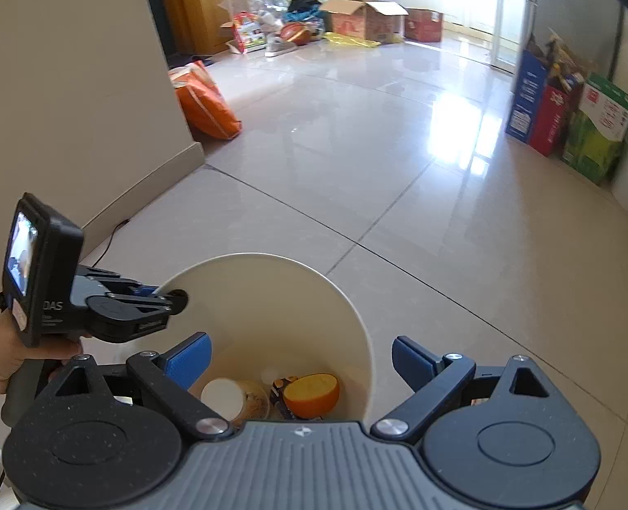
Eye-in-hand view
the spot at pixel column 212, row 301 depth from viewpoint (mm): 323
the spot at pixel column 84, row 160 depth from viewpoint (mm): 592
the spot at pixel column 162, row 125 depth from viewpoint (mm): 705
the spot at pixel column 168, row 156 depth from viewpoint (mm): 771
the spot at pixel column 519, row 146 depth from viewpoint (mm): 872
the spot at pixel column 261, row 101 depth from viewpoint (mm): 1081
